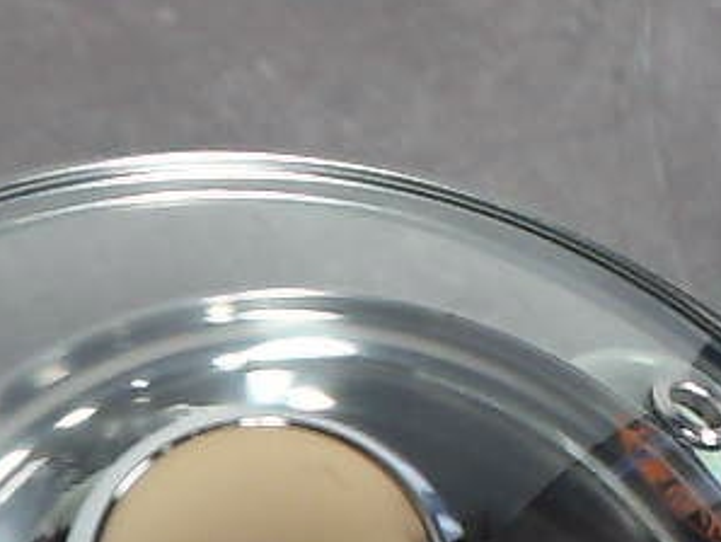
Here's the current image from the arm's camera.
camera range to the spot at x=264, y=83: 61cm
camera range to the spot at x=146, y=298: 18cm
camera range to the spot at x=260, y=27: 64cm
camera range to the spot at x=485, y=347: 18cm
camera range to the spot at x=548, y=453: 17cm
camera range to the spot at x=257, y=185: 20cm
